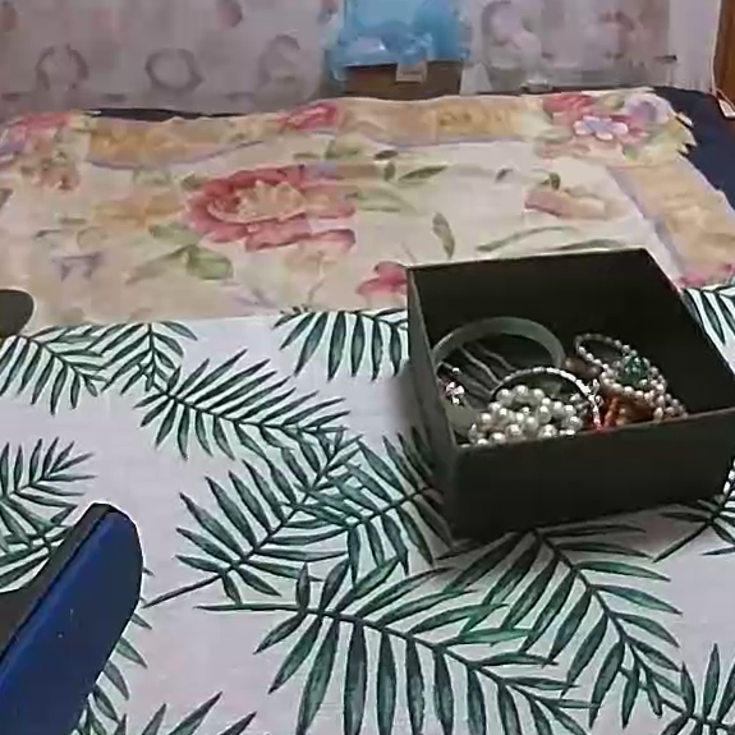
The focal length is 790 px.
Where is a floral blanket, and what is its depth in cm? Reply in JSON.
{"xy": [114, 220], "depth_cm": 112.8}
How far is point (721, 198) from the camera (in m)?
1.244
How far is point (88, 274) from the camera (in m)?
0.991
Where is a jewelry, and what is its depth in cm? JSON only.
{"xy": [540, 405], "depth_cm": 34.4}
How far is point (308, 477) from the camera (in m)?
0.345
